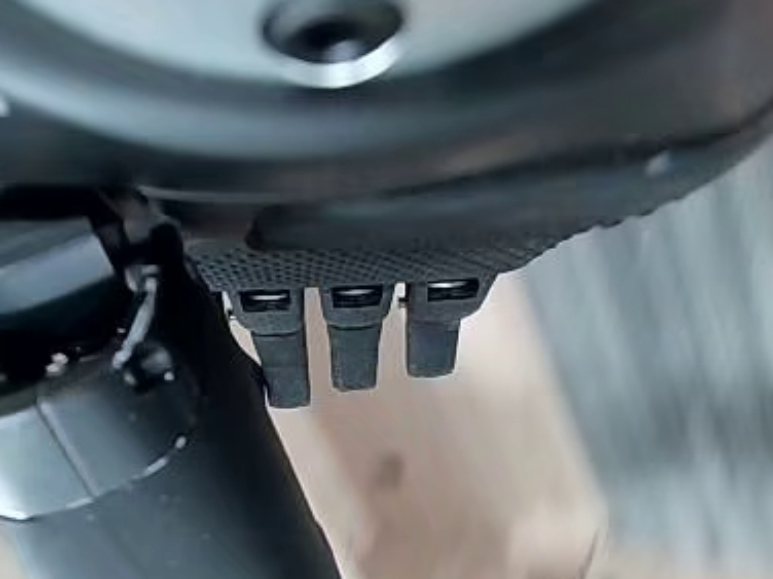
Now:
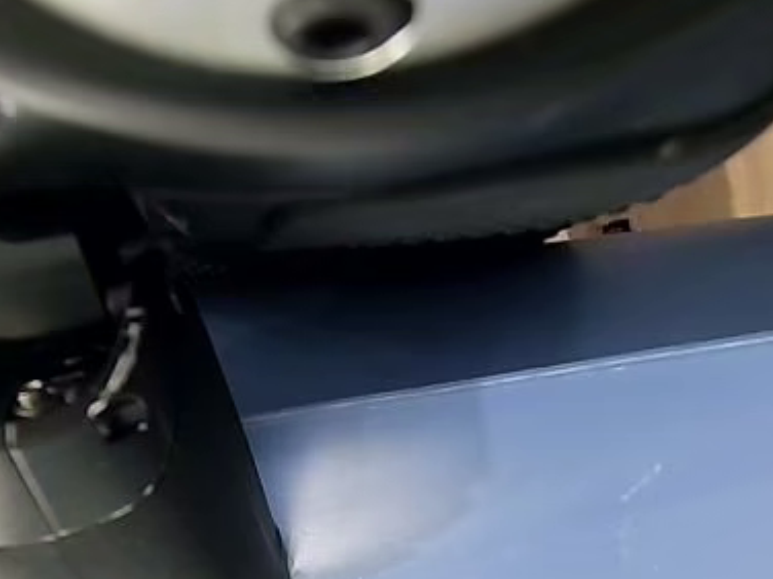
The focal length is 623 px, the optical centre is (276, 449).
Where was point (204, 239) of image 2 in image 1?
on the gripper
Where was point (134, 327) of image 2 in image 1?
on the gripper
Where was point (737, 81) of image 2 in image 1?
on the gripper
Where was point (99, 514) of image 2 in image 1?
moved
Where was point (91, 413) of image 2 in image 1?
moved
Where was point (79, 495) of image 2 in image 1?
moved
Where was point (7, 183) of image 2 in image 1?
on the gripper
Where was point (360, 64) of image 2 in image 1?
moved
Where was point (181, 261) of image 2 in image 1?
on the gripper
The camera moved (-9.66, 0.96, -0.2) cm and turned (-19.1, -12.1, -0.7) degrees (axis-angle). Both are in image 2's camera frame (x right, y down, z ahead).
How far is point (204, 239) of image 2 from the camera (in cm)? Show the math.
In image 1: it moves with the camera, so can't triangulate
Estimated depth ≈ 6.6 cm
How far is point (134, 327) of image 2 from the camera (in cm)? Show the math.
In image 1: it moves with the camera, so can't triangulate
Estimated depth ≈ 6.2 cm
